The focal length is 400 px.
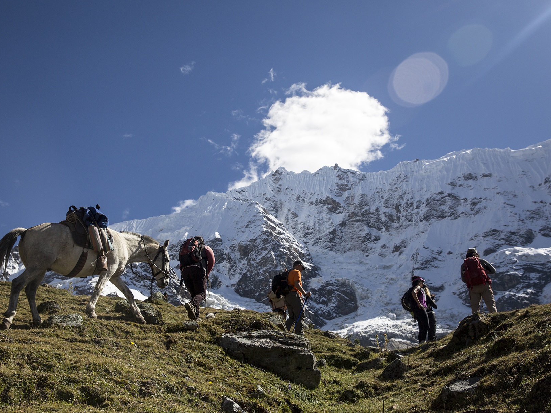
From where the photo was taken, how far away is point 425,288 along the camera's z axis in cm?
1366

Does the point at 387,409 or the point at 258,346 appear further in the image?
the point at 258,346

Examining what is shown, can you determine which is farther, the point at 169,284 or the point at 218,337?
the point at 169,284

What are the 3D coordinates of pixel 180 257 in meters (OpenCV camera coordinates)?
(-2.65, 1.44, 11.08)

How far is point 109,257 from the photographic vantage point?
10174mm

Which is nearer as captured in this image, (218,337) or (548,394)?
(548,394)

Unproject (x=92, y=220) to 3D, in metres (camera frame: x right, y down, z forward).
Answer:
(-4.49, 0.35, 9.70)

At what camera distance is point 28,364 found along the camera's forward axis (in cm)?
612

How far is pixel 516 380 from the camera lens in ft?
18.9

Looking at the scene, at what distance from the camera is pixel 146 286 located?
12691 millimetres

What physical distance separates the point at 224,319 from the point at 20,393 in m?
5.45

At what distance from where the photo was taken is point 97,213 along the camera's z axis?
989 cm

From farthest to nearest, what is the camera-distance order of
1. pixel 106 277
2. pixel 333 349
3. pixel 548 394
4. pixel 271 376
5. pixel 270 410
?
pixel 333 349
pixel 106 277
pixel 271 376
pixel 270 410
pixel 548 394

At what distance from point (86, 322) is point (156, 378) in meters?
2.96

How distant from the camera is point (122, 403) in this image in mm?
5725

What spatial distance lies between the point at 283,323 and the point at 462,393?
661 cm

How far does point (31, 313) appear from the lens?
8854 millimetres

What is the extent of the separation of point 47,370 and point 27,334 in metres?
1.86

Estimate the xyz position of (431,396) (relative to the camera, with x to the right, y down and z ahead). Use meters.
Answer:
(2.64, 3.23, 6.79)

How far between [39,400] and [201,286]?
5625 millimetres

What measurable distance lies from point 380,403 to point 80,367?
205 inches

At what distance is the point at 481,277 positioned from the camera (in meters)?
12.0

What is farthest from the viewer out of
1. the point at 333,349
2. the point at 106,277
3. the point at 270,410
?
the point at 333,349
